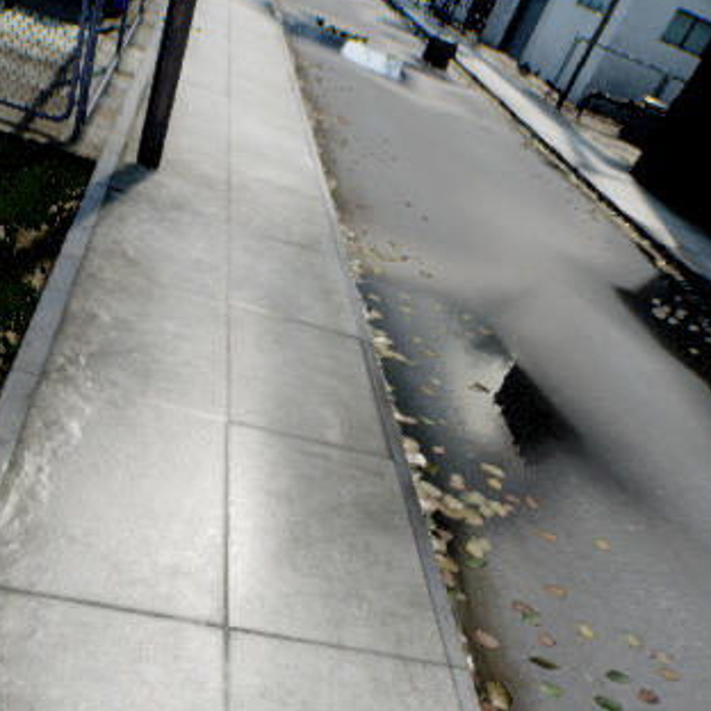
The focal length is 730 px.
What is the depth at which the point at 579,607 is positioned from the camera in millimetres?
5354

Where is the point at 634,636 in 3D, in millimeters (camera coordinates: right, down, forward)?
(2001, 2052, 5280)

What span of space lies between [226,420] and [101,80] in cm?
787

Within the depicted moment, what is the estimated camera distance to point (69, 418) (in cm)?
456

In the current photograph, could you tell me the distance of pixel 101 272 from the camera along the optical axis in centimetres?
635

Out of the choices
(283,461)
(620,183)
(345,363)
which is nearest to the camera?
(283,461)

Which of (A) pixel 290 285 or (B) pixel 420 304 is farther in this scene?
(B) pixel 420 304

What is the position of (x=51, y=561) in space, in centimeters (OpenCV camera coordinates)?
(-159, 108, 354)

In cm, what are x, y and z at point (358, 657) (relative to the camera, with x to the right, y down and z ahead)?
(2, 167, 384)

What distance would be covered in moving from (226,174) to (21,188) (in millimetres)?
3097

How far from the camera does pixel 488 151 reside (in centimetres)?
1884

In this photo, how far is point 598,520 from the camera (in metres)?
6.50

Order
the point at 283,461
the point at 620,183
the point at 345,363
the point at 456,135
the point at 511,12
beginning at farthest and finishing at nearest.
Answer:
the point at 511,12
the point at 620,183
the point at 456,135
the point at 345,363
the point at 283,461

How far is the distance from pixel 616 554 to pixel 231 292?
4098 mm

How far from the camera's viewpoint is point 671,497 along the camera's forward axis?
7402 mm

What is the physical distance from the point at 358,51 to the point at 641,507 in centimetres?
2075

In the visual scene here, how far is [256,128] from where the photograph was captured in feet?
39.7

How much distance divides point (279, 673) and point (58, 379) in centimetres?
259

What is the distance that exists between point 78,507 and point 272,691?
1.53 meters

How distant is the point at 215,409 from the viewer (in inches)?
209

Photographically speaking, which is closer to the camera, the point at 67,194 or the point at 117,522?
the point at 117,522

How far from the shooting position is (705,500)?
7649 mm
